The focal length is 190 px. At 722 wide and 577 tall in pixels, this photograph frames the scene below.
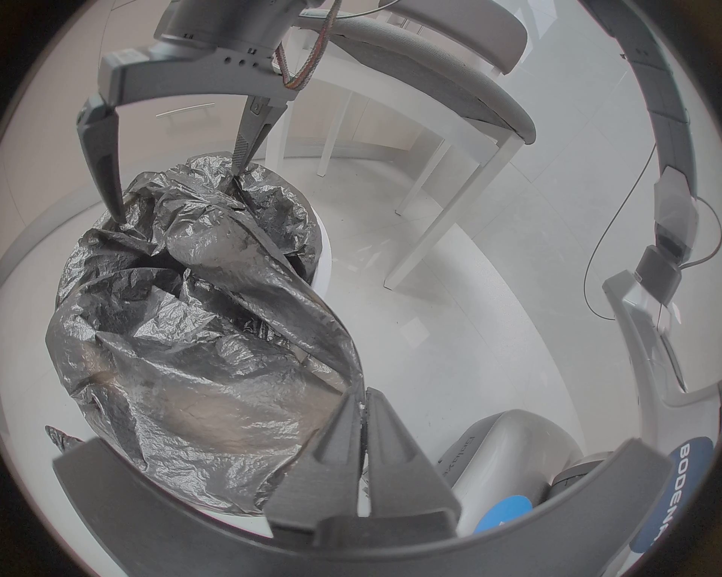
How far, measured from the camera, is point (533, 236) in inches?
26.36

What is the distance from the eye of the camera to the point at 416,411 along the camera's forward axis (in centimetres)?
37.0

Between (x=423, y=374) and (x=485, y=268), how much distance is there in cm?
64.7

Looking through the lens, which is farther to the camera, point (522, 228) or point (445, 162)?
point (445, 162)

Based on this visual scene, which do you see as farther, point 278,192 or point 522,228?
point 522,228

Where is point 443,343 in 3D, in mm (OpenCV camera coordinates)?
(221, 148, 492)

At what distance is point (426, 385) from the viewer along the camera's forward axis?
410 millimetres

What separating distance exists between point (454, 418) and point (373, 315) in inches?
12.97

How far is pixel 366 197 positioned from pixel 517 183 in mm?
673

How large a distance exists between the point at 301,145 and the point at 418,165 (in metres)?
0.646

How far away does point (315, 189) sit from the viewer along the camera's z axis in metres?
0.612

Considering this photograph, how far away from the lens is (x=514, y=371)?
0.554m

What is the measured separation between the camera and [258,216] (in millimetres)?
173

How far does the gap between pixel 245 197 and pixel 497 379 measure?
0.750m

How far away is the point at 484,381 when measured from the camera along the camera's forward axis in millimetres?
481

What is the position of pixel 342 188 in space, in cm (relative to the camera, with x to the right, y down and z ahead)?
(-7.0, -38.0, 67.8)

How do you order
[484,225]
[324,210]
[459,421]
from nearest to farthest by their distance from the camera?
[459,421], [324,210], [484,225]

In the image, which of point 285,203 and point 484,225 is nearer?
point 285,203

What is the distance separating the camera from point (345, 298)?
445 mm

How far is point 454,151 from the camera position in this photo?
778mm

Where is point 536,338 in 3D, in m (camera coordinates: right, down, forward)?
(0.853, 0.241, 0.726)

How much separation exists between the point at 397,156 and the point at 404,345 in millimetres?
1078

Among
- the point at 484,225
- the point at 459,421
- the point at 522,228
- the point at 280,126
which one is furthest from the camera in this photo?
the point at 484,225
